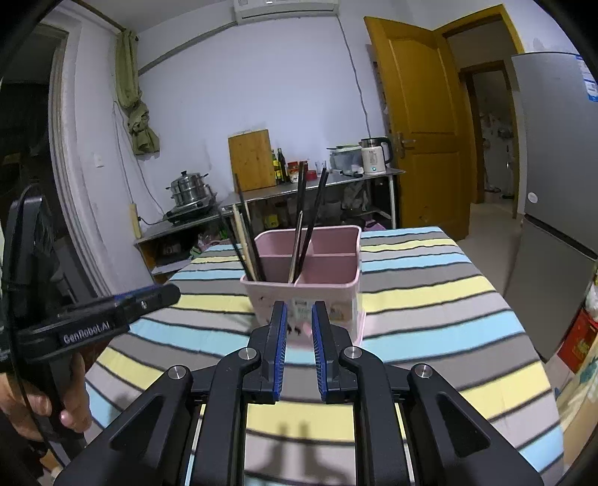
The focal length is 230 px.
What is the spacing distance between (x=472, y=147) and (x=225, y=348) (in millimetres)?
3468

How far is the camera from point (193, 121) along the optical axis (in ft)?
4.702

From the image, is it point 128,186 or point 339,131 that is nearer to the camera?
point 128,186

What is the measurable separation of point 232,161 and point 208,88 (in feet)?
2.171

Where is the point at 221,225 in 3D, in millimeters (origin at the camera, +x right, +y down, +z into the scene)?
(-471, -155, 1374)

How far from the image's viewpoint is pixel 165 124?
139.4 centimetres

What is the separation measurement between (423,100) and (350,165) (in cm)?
80.0

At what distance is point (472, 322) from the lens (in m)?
0.243

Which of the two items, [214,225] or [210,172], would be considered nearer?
[214,225]

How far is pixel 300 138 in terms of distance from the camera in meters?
1.600

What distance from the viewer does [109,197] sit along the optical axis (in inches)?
40.21

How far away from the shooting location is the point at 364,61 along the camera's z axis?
1.365 m

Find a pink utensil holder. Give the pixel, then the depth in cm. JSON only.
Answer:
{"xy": [336, 304], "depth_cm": 24.9}

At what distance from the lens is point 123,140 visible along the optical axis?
1.164 meters

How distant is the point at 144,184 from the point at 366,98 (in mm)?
1888

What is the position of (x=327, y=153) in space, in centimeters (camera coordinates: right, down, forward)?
(22.8, -75.4, 166.3)

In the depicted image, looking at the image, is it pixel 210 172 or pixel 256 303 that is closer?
pixel 256 303

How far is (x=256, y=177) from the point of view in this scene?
1.613 m

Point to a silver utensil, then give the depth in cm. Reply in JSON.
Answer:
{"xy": [297, 242], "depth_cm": 27.0}
